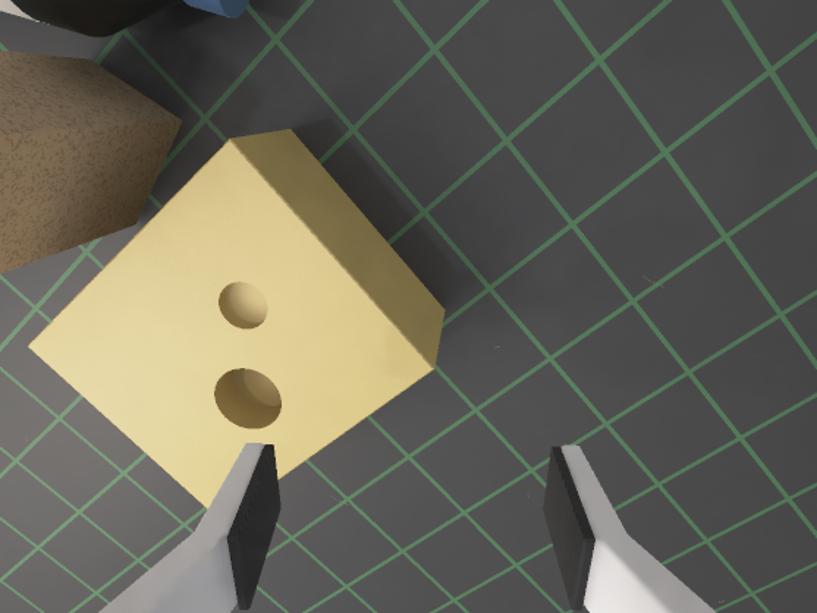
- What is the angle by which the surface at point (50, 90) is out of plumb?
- around 0°
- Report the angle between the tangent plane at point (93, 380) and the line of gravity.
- around 90°
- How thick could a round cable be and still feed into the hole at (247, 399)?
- around 1 inch
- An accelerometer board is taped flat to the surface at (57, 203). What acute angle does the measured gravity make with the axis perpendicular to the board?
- around 90°
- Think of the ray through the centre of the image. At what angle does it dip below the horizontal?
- around 69°
